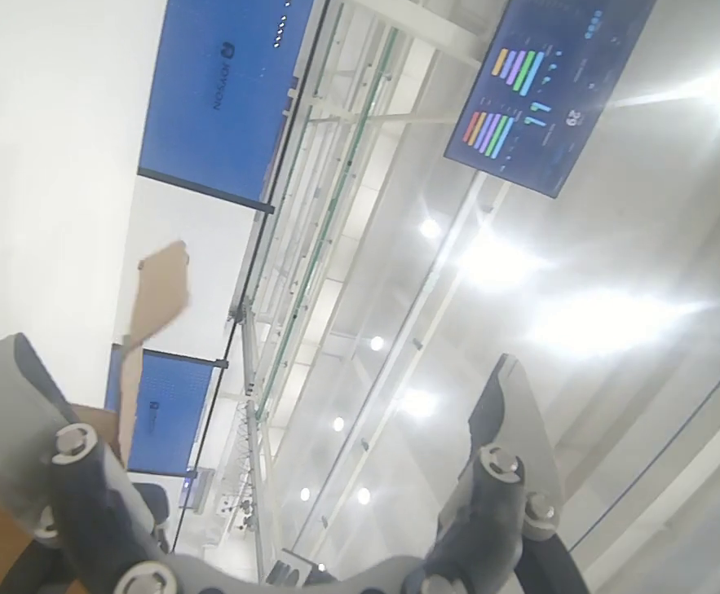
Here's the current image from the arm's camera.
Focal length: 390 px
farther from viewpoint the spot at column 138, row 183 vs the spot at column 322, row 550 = spot at column 322, row 550
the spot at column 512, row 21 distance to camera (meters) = 2.87
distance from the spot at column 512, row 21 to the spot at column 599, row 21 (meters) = 0.64
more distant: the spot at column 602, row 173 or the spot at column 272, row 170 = spot at column 602, row 173
